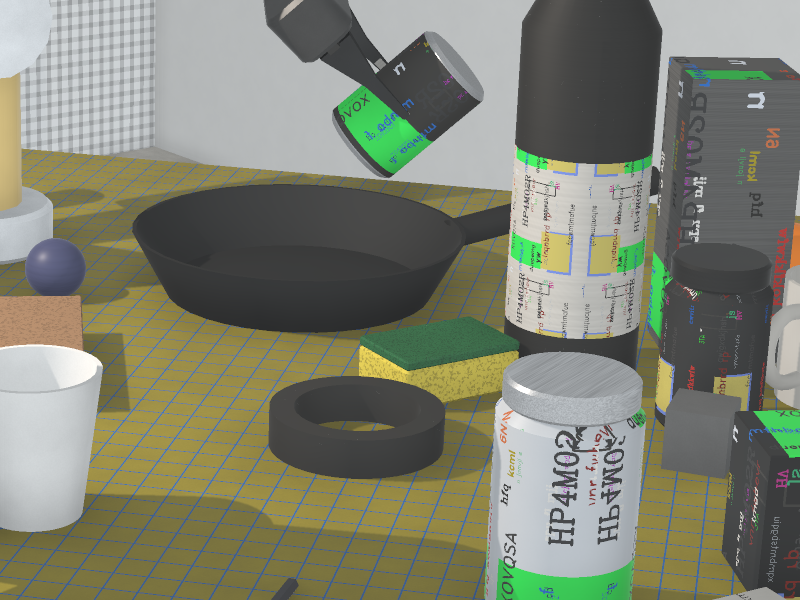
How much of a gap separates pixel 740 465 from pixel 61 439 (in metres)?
0.36

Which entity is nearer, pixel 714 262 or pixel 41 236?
pixel 714 262

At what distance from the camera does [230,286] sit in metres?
1.49

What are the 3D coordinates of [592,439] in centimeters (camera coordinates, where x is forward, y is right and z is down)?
(106.0, 9.2, 6.7)

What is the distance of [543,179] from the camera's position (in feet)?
4.53

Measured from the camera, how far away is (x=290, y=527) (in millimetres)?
1211

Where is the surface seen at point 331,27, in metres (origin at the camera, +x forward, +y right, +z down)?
(1.722, -0.053, -0.212)

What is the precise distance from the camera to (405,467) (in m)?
1.29

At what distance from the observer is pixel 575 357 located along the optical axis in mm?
1111

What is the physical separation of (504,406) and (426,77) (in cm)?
74.3

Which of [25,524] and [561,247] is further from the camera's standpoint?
[561,247]

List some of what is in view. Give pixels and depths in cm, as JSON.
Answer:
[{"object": "sponge", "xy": [441, 357], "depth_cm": 138.4}, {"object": "ball", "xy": [55, 267], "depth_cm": 153.7}]

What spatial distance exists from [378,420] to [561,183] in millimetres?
186

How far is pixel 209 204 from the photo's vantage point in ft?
5.49

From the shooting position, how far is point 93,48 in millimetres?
5313

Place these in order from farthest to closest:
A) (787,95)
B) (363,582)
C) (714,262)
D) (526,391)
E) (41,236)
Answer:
(41,236) > (787,95) > (714,262) > (363,582) > (526,391)

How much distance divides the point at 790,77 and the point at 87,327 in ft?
1.64

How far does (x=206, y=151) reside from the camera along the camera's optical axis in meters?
5.36
